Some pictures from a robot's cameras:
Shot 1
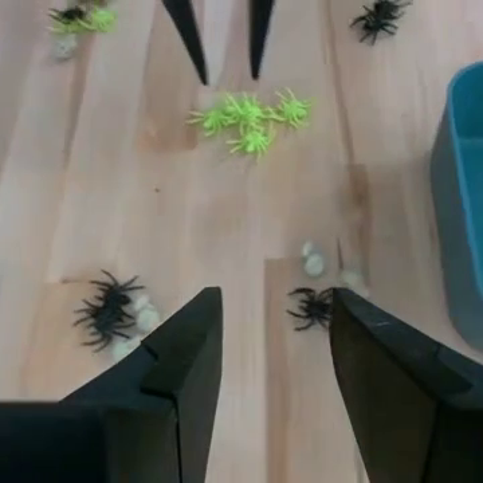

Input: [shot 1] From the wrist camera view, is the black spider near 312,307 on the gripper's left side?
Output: No
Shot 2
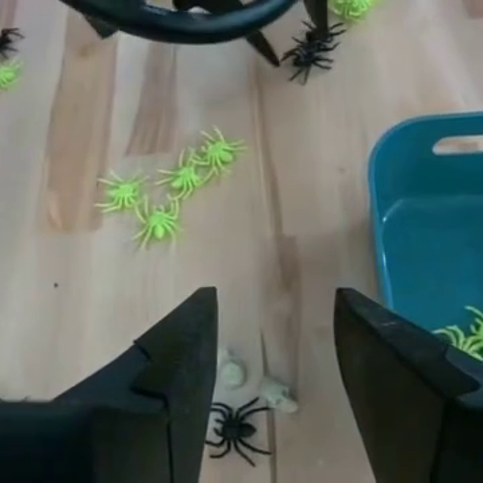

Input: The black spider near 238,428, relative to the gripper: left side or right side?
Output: Left
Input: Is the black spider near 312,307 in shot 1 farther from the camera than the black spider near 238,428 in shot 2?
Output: Yes
